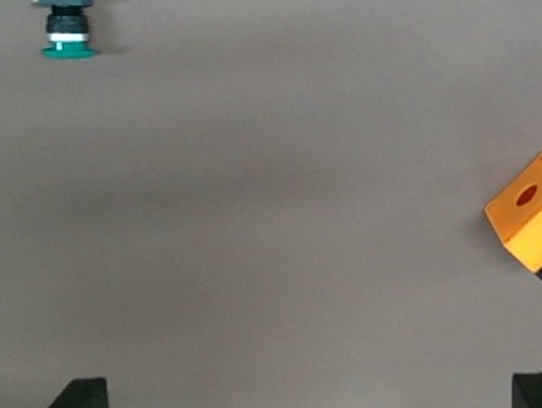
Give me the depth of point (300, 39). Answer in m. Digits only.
0.52
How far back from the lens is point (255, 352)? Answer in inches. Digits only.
24
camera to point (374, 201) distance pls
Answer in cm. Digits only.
56
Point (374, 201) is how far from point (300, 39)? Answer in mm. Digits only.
144
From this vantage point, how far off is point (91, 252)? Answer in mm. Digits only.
599
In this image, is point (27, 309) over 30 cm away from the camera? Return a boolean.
true
